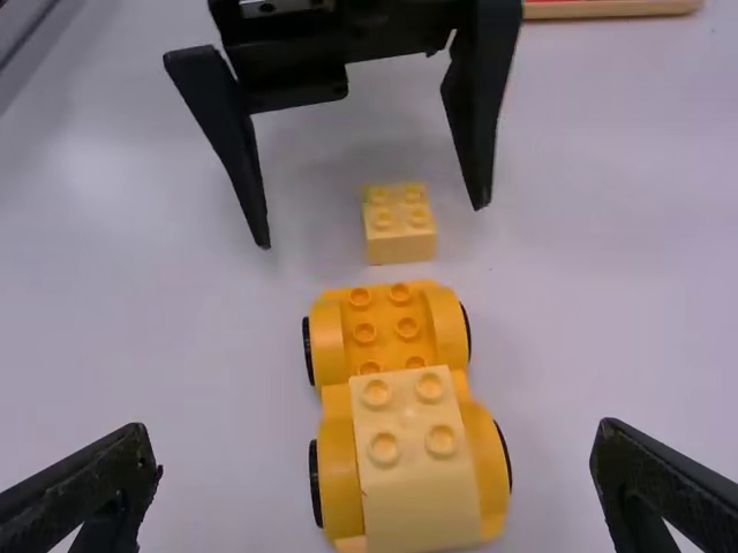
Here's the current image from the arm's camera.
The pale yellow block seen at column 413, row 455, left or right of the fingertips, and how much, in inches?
0.4 to the right

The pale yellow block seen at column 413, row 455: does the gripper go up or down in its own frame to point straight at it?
down

